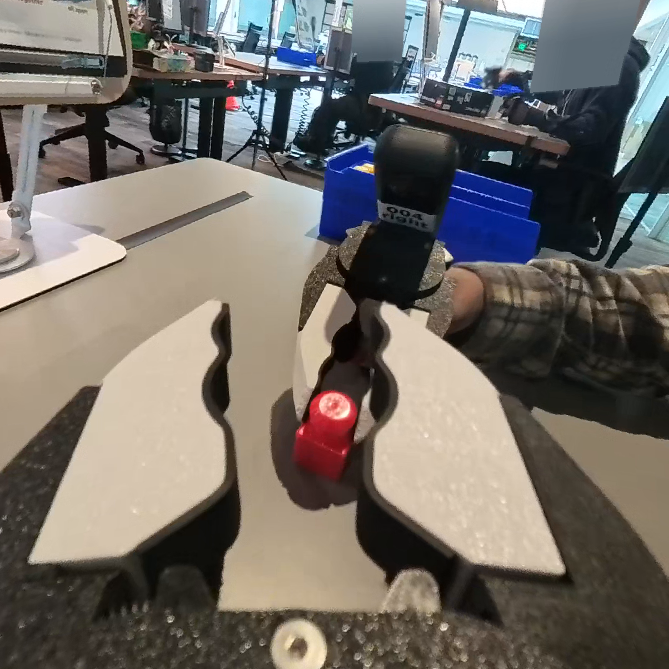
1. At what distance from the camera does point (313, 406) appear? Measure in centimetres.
25.6 cm
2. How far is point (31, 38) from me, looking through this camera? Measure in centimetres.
33.5 cm
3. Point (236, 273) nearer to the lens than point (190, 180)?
yes
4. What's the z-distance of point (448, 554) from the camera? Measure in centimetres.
6.5 cm
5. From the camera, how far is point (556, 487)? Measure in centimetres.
7.6 cm
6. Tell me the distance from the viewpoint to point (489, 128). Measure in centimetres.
167.0 cm
